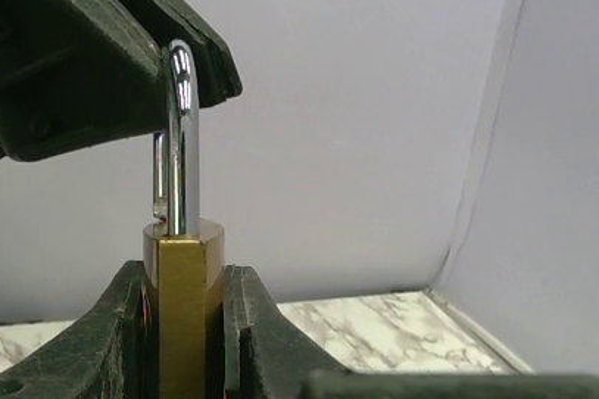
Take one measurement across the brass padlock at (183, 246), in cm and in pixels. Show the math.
True size ≈ 1.6 cm
Edges: (144, 246), (222, 246)
Size in pixels = 222 - 144 = 78 px
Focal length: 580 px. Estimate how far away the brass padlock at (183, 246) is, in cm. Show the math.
Distance from the camera = focal length · true size / size in pixels = 580 · 1.6 / 78 = 11.9 cm
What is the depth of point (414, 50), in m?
0.817
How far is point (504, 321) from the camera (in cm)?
87.3
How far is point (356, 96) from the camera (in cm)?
82.0
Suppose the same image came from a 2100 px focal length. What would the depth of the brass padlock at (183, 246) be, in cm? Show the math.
Distance from the camera = focal length · true size / size in pixels = 2100 · 1.6 / 78 = 43.1 cm
